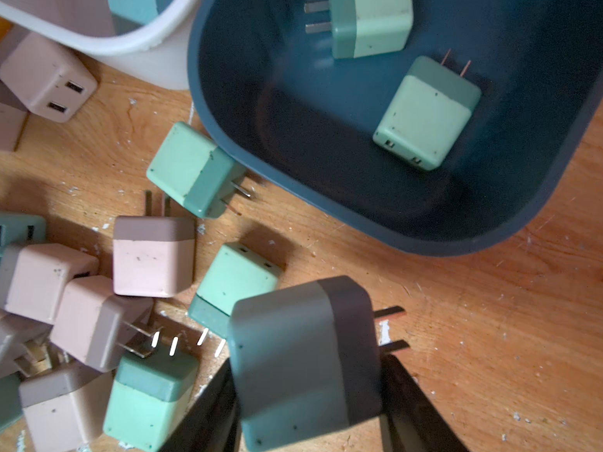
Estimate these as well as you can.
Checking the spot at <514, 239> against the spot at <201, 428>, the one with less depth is the spot at <201, 428>.
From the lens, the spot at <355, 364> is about 0.08 m away.
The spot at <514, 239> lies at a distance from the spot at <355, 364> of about 0.15 m.
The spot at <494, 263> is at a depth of 0.16 m.
